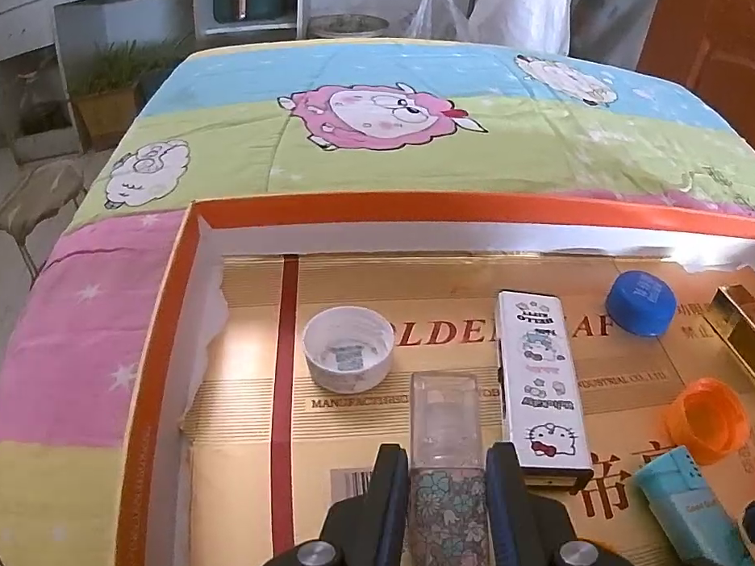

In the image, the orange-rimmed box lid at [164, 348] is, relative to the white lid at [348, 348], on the left.
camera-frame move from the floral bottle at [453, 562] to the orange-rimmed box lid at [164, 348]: 89mm to the left, 50mm up and 25mm forward
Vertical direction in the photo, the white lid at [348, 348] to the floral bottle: down.
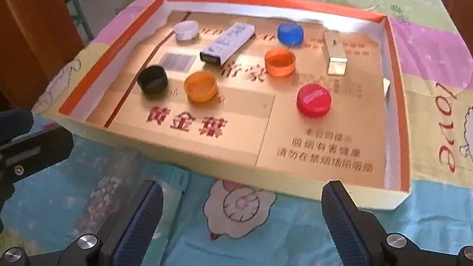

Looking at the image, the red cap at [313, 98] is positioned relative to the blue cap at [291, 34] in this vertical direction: down.
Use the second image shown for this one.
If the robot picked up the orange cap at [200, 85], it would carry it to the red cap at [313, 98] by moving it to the right in the frame.
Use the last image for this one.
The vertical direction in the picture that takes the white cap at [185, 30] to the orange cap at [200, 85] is down.
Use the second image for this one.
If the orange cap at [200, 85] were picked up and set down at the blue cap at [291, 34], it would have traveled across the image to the right.
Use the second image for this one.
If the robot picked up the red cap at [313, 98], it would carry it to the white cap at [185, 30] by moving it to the left in the frame.
